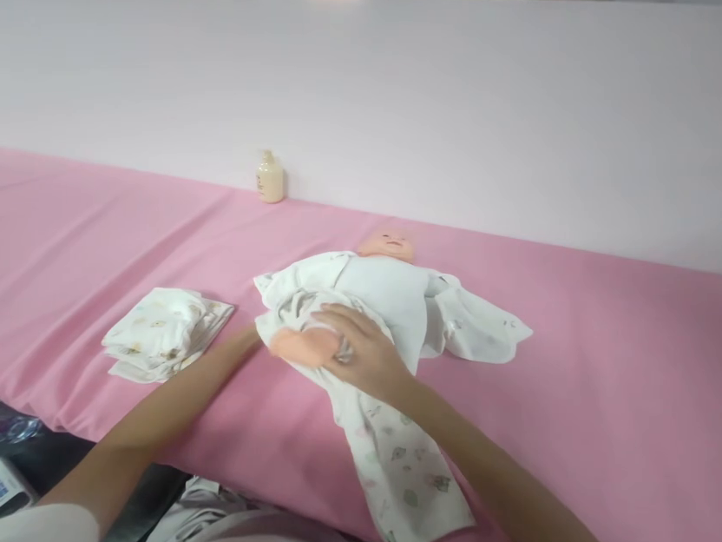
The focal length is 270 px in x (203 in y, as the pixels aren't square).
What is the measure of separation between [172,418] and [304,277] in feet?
1.046

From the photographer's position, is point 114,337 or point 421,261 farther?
point 421,261

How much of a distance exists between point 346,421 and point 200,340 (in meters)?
0.251

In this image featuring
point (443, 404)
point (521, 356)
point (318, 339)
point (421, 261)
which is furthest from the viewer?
point (421, 261)

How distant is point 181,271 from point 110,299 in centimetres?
13.2

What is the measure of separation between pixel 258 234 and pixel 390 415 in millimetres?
531

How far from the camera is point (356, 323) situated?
0.282 meters

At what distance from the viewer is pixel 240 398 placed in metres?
0.314

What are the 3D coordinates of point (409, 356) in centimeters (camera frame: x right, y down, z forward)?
(6.4, 15.7, 38.5)

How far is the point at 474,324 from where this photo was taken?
1.610 ft

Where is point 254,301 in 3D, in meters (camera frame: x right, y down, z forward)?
(-0.195, 0.074, 0.465)

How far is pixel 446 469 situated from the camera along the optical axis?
32.1cm

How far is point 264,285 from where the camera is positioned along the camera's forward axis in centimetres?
47.0

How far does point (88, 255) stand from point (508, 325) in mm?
826

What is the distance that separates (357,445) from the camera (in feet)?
0.875

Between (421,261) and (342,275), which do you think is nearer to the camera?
(342,275)

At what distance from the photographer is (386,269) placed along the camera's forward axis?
487mm

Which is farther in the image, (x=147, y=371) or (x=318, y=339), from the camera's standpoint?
(x=147, y=371)

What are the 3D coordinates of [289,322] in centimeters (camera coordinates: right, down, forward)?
(-9.4, 8.9, 33.7)

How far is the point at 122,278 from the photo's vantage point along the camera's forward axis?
428 millimetres

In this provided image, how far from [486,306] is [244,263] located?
0.464m

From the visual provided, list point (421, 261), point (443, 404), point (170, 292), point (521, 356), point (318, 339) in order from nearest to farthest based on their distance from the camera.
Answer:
point (318, 339) < point (443, 404) < point (170, 292) < point (521, 356) < point (421, 261)

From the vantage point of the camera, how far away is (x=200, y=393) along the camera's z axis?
0.287 meters
